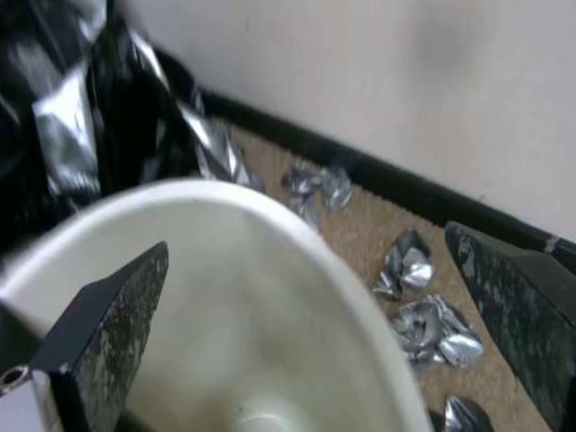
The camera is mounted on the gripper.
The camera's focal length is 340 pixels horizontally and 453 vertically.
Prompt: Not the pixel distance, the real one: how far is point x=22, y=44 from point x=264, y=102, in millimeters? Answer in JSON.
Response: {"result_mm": 354}

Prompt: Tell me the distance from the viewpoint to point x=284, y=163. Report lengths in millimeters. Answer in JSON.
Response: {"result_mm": 540}

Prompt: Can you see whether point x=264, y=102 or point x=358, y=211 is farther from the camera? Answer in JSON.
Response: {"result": "point x=264, y=102"}

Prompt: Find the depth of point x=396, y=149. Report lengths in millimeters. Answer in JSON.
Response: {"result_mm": 476}

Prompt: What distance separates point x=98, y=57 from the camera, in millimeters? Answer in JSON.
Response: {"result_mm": 440}

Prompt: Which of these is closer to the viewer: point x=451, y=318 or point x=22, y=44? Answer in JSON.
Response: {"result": "point x=451, y=318"}

